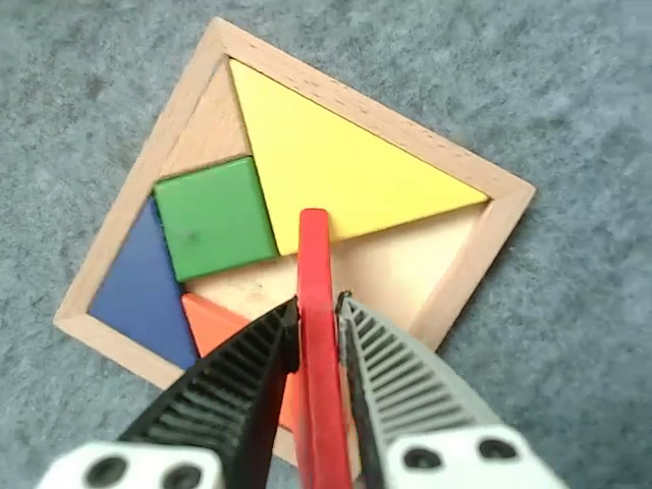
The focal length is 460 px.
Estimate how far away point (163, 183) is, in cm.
15.5
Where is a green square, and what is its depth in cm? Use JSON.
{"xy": [215, 216], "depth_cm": 15.3}
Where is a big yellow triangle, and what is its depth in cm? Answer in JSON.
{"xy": [336, 164], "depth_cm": 14.8}
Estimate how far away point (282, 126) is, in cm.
14.9
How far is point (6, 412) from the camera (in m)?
0.178
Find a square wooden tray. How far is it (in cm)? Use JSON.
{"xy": [408, 136], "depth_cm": 14.5}
